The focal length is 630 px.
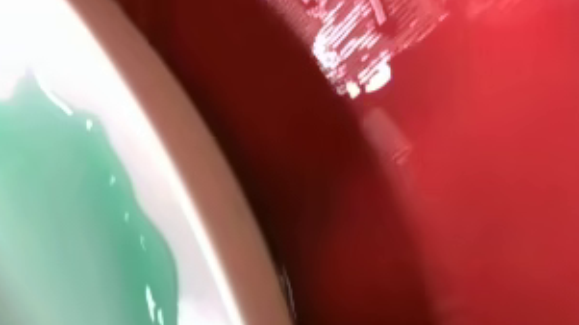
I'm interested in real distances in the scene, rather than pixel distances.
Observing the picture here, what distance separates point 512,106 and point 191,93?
0.146 ft

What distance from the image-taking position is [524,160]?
0.230ft

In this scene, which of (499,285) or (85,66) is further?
(85,66)

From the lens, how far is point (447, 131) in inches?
2.92

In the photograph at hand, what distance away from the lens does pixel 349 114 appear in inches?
3.15

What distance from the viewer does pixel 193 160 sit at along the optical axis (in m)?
0.087

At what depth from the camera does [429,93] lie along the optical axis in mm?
74

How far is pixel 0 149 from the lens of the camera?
11.3 cm

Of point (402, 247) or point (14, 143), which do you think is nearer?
point (402, 247)

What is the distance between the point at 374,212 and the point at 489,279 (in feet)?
0.055

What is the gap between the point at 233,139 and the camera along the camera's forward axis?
0.293 feet

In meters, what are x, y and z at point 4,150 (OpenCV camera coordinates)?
(-0.051, -0.002, 0.113)

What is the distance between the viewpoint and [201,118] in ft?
0.297

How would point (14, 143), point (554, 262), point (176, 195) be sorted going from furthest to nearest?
point (14, 143) > point (176, 195) > point (554, 262)

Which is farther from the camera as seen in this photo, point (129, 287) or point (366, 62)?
point (129, 287)

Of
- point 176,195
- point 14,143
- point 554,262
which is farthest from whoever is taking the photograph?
point 14,143

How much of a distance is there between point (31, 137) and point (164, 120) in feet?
0.109

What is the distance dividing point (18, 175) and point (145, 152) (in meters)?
0.033

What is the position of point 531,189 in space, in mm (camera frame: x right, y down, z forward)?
(27, 3, 70)

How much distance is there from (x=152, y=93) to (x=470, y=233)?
0.153 ft

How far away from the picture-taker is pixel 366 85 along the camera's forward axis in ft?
0.256

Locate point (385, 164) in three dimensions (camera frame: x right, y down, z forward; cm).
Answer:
(1.2, 0.0, 7.9)
